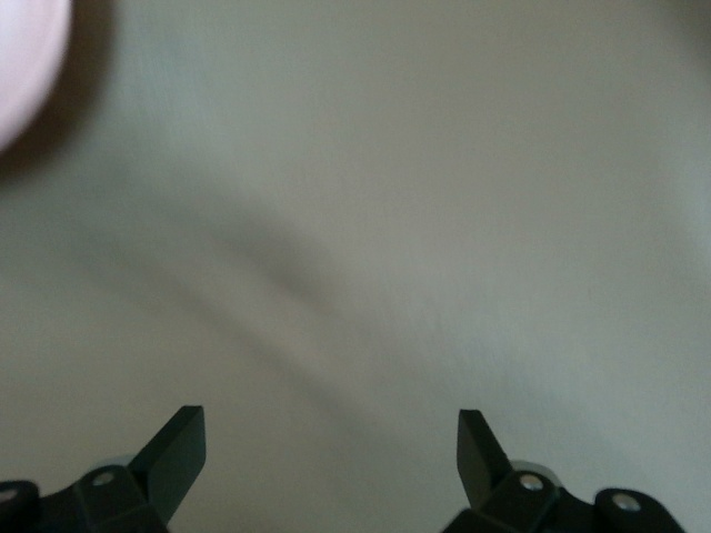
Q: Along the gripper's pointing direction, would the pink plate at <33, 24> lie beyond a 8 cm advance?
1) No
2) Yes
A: 1
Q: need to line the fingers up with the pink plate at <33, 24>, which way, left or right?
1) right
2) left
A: 2
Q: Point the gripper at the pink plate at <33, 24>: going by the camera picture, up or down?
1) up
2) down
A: 1
